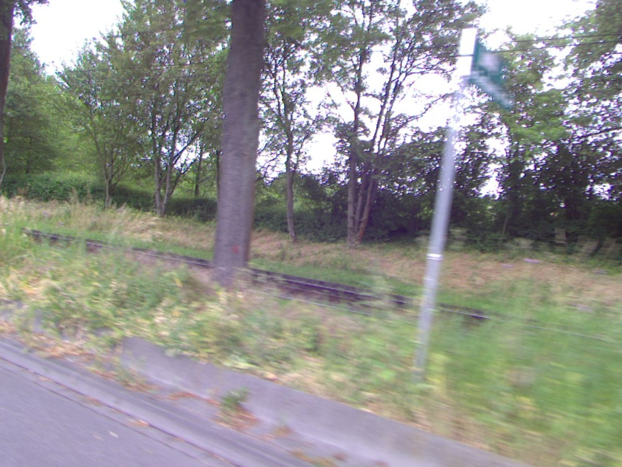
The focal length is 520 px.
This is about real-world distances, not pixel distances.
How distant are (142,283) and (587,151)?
16.2 meters

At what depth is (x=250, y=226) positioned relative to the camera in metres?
7.82

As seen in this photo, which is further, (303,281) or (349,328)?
(303,281)

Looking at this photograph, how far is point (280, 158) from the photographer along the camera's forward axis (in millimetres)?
27761

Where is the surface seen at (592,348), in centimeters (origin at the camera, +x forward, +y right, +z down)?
(395, 218, 85)

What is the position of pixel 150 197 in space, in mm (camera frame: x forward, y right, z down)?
(31508, -9617, -2041)

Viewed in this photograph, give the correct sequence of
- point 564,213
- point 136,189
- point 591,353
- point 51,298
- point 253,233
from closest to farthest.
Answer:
1. point 591,353
2. point 51,298
3. point 253,233
4. point 564,213
5. point 136,189

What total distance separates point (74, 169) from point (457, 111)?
40376 mm

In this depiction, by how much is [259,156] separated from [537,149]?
1276cm

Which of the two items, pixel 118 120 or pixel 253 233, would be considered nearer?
pixel 253 233

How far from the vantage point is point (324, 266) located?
19257 millimetres

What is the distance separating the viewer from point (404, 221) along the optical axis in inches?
921

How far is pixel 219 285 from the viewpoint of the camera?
768 cm

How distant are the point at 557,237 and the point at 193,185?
22.1 metres

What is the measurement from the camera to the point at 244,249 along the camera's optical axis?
7783 millimetres

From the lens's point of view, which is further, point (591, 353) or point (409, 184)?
point (409, 184)

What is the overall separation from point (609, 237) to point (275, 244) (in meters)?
13.2

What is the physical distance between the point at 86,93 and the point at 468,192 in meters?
21.1

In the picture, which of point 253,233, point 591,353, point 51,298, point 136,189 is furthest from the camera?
point 136,189

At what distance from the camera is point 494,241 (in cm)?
2106

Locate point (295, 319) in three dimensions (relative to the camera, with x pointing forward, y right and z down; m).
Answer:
(6.35, -0.18, 1.01)

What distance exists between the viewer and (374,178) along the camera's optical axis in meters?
21.2

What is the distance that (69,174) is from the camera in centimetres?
3938
